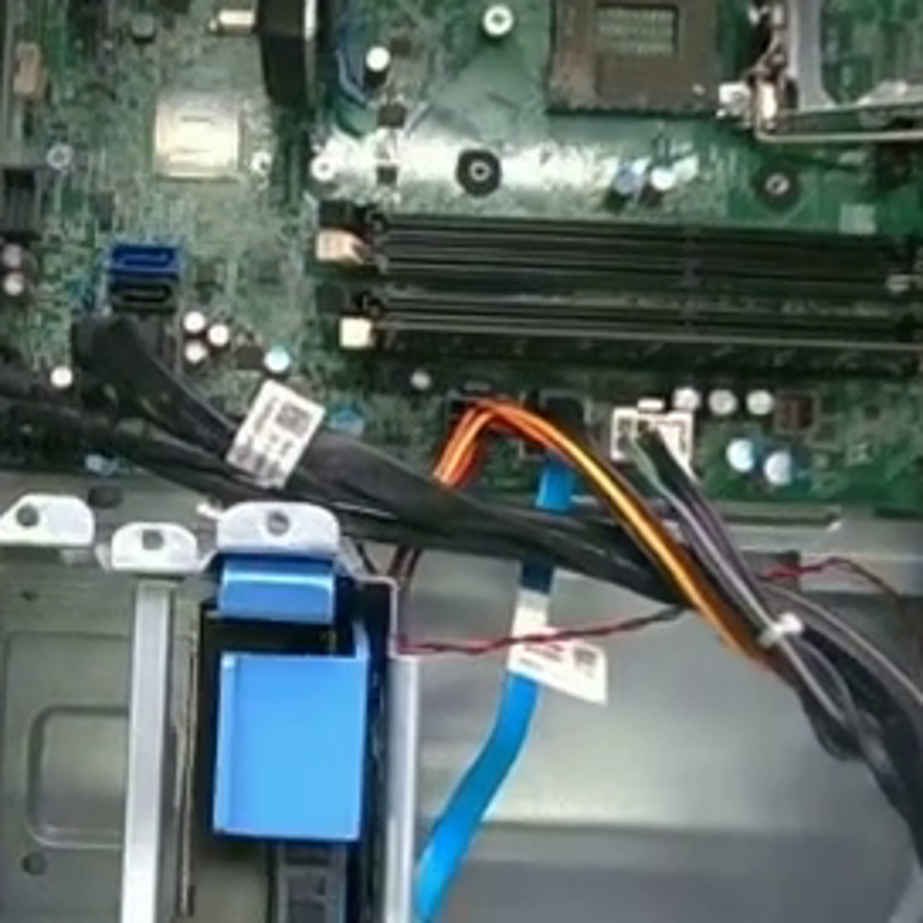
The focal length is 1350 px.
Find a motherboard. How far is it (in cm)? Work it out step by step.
Position in the image: (391, 55)
Endpoints: (7, 59), (915, 97)
Size in the image = √((915 - 7)² + (97 - 59)²) = 909 px
Real size ≈ 22.1 cm
Distance = focal length · real size / size in the image = 1350 · 22.1 / 909 = 32.8 cm
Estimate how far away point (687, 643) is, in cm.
35.1
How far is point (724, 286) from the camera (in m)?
0.329
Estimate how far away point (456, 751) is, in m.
0.348
